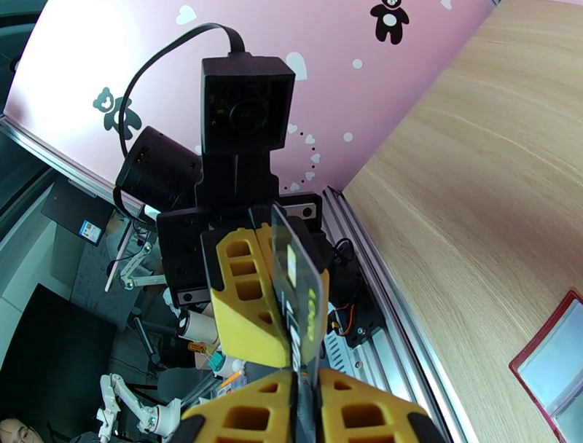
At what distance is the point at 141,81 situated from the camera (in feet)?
1.748

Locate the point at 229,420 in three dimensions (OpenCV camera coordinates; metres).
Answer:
(-0.018, 0.047, 0.063)

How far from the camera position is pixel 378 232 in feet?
1.694

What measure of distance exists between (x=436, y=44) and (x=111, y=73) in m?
0.753

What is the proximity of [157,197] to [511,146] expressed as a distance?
43.7 centimetres

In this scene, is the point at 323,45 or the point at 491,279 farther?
the point at 323,45

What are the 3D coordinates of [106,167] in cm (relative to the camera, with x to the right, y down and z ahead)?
(-47.8, -14.9, 61.5)

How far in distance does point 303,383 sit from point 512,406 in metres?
0.277

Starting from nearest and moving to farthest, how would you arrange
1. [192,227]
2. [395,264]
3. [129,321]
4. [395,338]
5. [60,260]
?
[192,227]
[395,338]
[395,264]
[129,321]
[60,260]

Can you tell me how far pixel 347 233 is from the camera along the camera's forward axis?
0.588 m

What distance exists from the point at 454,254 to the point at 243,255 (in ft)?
1.048

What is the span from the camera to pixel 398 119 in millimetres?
681

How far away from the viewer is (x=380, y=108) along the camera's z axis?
2.171 ft

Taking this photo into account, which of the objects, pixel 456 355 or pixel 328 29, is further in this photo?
pixel 328 29

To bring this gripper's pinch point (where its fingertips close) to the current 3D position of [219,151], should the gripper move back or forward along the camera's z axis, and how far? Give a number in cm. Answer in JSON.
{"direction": "forward", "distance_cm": 5.3}

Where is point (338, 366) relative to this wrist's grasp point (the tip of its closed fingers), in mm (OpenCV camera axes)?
(51, 162, 347)

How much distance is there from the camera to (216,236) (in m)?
0.144

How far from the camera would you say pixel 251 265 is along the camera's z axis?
0.134 m

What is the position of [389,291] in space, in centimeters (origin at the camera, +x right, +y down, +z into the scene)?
(12.5, 9.2, 43.4)

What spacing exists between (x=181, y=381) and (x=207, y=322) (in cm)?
46.0

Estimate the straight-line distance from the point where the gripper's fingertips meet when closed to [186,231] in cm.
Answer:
10.5

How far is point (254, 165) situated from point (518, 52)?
55.1 cm

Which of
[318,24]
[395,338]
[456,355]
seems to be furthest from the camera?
[318,24]

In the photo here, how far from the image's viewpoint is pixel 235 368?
644 mm

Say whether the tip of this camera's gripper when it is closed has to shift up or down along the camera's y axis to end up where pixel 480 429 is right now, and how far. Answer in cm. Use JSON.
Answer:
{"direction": "down", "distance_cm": 15.8}

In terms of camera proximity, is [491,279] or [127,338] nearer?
[491,279]

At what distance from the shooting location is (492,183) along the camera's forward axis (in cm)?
35.8
